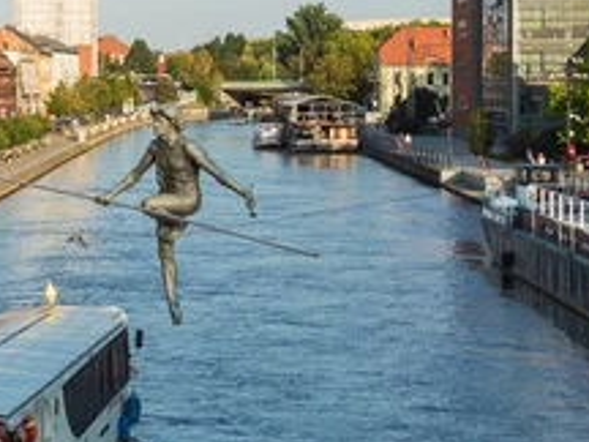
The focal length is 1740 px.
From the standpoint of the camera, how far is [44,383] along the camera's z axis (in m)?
27.3

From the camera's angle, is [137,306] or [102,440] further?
[137,306]

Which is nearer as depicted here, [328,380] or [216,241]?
[328,380]

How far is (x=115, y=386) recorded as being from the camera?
33696 millimetres

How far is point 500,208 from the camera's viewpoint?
72566 millimetres

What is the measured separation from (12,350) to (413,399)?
12.9 m

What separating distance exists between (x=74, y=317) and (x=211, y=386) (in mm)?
7401

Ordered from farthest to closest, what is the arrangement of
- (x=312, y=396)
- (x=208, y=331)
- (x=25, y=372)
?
(x=208, y=331), (x=312, y=396), (x=25, y=372)

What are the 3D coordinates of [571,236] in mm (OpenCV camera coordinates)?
(9415, 513, 60229)

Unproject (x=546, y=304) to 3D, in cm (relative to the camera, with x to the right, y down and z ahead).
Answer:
(848, 281, 5948)

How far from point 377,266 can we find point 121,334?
33174mm

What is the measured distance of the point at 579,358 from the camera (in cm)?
4753

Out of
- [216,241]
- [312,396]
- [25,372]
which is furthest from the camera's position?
[216,241]

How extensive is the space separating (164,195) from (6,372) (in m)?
13.9

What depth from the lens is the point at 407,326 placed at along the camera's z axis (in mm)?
51605

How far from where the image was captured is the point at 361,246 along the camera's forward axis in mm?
73833

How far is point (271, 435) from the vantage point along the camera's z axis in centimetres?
3561

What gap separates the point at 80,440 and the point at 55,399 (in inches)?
78.1

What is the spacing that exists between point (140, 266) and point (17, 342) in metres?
35.4

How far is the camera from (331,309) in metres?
53.9

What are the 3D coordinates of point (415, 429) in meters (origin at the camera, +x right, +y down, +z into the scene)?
(2.53, 4.36, 36.71)

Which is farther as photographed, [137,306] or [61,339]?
[137,306]

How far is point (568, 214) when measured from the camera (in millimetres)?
64460
